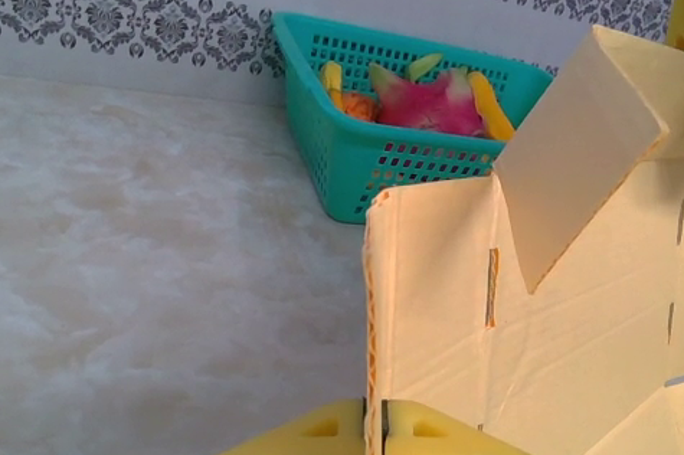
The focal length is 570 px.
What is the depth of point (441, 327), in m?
0.119
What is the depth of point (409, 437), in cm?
7.8
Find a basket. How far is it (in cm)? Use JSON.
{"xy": [356, 159], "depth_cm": 42.1}
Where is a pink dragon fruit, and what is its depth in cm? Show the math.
Location: (439, 105)
Edges: (379, 97), (473, 103)
Apparent span = √((473 - 379)² + (103 - 97)²) = 94 px
Actual span ≈ 8.8 cm
Distance from the camera = focal length × actual span / apparent span = 570 × 8.8 / 94 = 53.4 cm
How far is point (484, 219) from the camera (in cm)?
12.9
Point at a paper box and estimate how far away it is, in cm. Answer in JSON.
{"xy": [657, 291], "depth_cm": 22.3}
